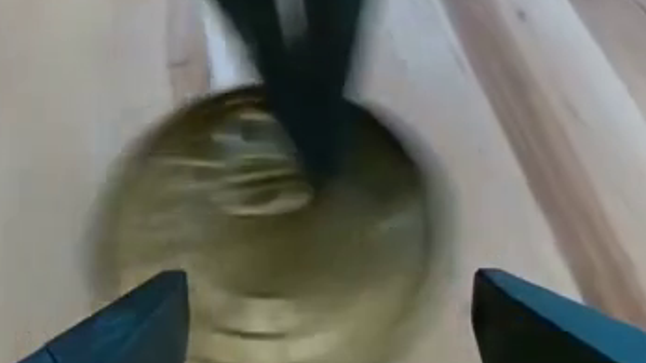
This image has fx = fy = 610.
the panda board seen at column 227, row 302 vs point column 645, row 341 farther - not in view
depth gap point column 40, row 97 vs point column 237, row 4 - 3 in
